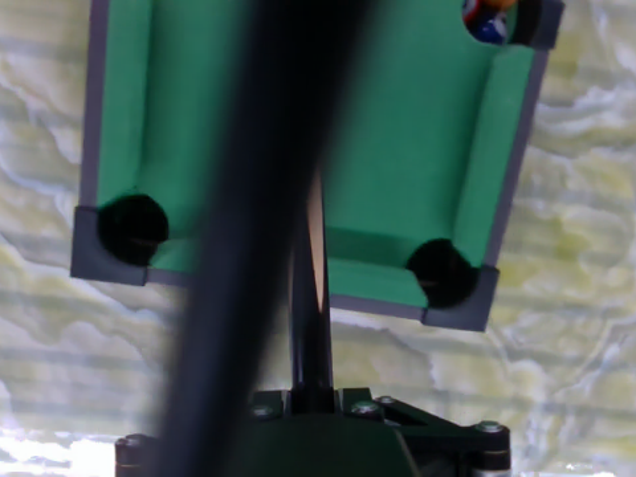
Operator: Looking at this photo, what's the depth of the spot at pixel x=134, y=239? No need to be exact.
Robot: 34 cm
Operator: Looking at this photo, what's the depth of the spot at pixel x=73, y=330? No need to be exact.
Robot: 40 cm
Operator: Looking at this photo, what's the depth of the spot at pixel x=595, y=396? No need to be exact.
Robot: 45 cm
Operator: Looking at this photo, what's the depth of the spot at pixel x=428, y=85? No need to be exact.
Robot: 33 cm
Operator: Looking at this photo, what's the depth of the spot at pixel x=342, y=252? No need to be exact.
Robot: 34 cm
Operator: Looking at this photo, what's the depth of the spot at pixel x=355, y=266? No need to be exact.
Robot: 33 cm
